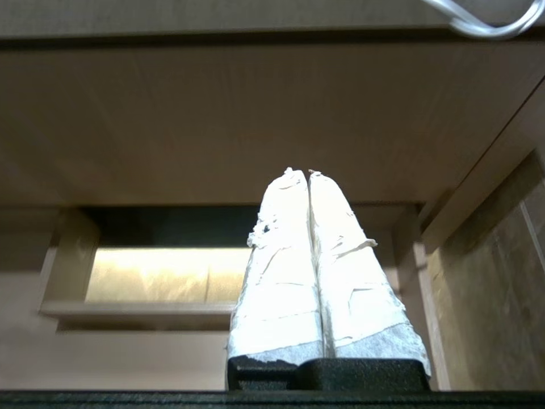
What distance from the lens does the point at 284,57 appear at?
1.151 ft

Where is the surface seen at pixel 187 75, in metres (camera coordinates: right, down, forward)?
(-0.087, -0.130, 0.373)

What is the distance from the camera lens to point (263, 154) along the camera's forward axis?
0.49 metres

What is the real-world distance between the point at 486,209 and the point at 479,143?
0.649ft

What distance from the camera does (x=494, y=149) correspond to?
48.2 centimetres

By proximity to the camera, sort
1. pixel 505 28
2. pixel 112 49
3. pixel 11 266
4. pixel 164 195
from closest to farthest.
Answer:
pixel 505 28, pixel 112 49, pixel 164 195, pixel 11 266

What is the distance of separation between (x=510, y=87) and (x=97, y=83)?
0.44 metres

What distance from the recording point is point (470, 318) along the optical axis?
680mm

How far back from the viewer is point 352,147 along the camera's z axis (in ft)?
1.57

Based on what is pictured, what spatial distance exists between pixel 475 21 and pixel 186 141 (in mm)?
334

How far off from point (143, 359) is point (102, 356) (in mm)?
81

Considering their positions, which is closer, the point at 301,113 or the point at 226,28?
the point at 226,28

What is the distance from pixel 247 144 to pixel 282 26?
190 mm

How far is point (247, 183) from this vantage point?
1.851ft

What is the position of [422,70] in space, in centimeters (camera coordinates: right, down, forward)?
(15.0, -13.4, 36.5)

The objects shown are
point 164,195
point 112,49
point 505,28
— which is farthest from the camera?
point 164,195

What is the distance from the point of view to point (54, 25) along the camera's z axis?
0.30m

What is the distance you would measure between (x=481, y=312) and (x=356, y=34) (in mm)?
553

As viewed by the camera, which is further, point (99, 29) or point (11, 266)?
point (11, 266)

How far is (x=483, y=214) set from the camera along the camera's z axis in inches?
24.55

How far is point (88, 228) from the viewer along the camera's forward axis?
78.2cm

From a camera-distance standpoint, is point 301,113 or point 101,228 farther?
point 101,228

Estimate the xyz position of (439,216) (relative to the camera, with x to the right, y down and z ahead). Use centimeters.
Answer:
(29.6, 2.1, 64.8)
